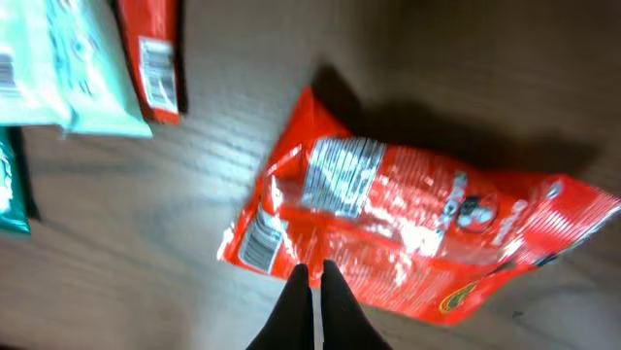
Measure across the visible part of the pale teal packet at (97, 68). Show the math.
Real span: about 3.0 cm
Edges: (58, 75), (125, 64)
Span in pixels = sqrt((125 - 58)^2 + (75 - 64)^2) = 68 px
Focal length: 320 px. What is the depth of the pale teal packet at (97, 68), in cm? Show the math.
Depth = focal length * real span / span in pixels = 320 * 3.0 / 68 = 14.1 cm
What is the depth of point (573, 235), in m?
0.139
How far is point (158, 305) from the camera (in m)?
0.227
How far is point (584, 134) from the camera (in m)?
0.158
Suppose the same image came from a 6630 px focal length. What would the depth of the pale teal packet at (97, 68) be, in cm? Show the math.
Depth = focal length * real span / span in pixels = 6630 * 3.0 / 68 = 292.5 cm
